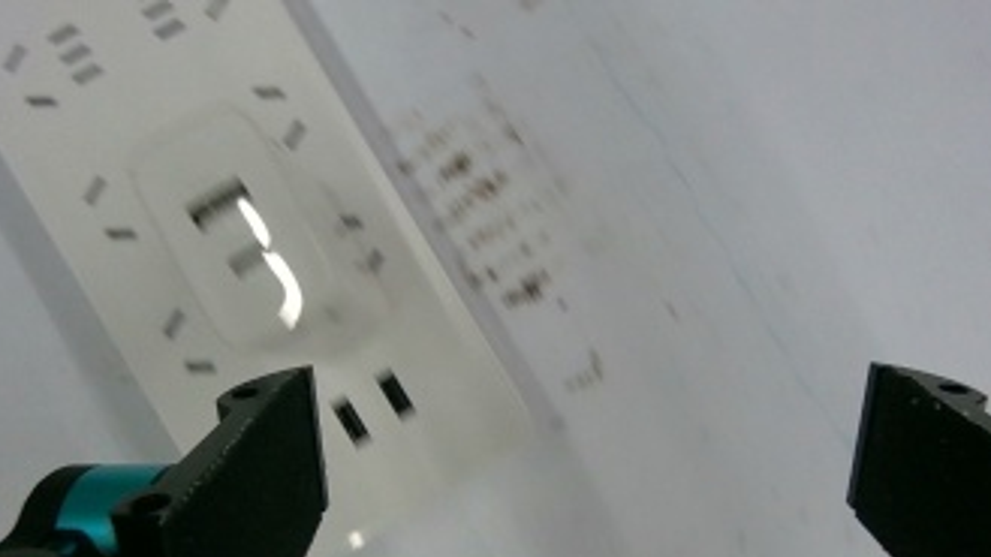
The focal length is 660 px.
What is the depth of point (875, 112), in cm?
22.0
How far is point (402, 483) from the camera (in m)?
0.177
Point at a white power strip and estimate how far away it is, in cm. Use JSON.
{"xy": [173, 133], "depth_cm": 17.7}
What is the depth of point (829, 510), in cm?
21.3
